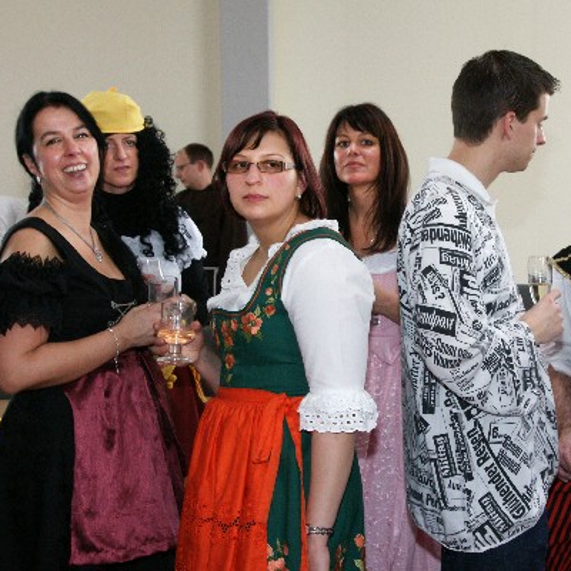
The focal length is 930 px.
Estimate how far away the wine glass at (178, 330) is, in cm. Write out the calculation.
Endpoints: (176, 295), (175, 366)
Actual size ≈ 14.2 cm
Size in the image = √((176 − 175)² + (366 − 295)²) = 71 px
Distance from the camera = focal length × actual size ÷ size in the image = 930 × 14.2 ÷ 71 = 186.0 cm
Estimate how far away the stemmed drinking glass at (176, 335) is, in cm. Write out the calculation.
Endpoints: (176, 295), (175, 366)
Actual size ≈ 14.2 cm
Size in the image = √((176 − 175)² + (366 − 295)²) = 71 px
Distance from the camera = focal length × actual size ÷ size in the image = 930 × 14.2 ÷ 71 = 186.0 cm
